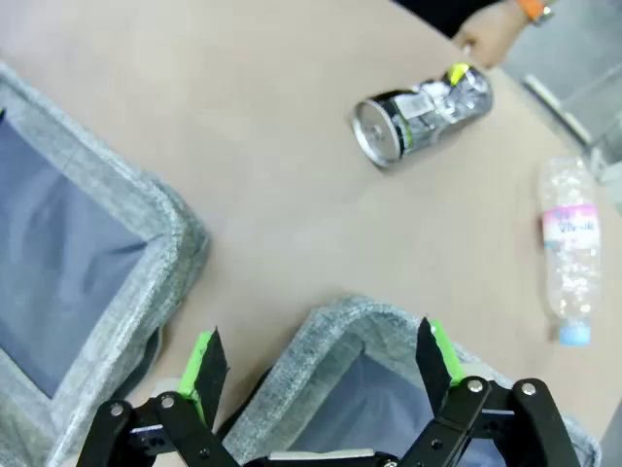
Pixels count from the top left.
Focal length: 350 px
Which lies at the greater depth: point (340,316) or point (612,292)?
Point (612,292)
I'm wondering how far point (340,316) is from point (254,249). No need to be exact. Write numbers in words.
Eighty-eight millimetres
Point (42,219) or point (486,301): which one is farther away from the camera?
Point (486,301)
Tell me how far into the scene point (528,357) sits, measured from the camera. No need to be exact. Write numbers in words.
Two hundred sixty-nine millimetres
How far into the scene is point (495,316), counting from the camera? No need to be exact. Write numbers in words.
Two hundred seventy millimetres
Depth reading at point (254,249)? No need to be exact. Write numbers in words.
Two hundred fifty-one millimetres
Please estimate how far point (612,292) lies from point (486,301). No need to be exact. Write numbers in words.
Two hundred two millimetres
